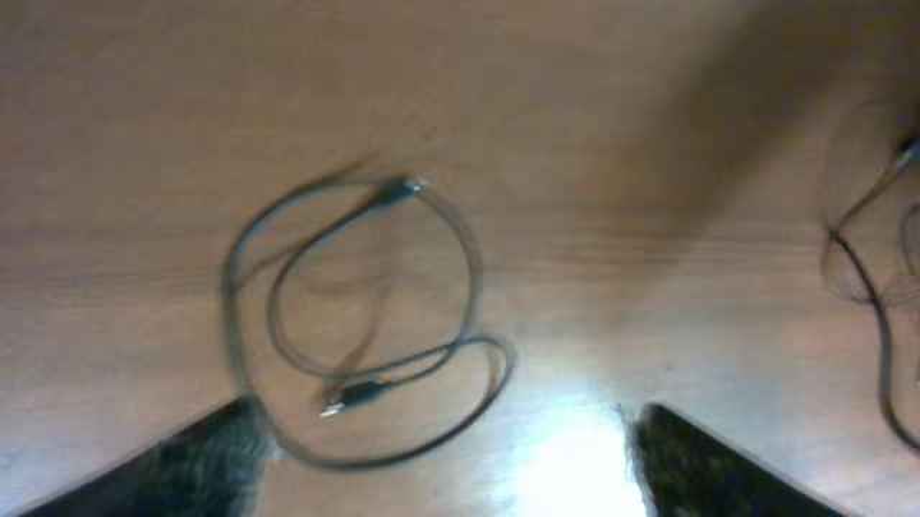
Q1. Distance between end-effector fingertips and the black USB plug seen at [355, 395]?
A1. roughly 23.3 centimetres

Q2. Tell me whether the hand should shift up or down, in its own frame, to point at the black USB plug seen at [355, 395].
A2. down

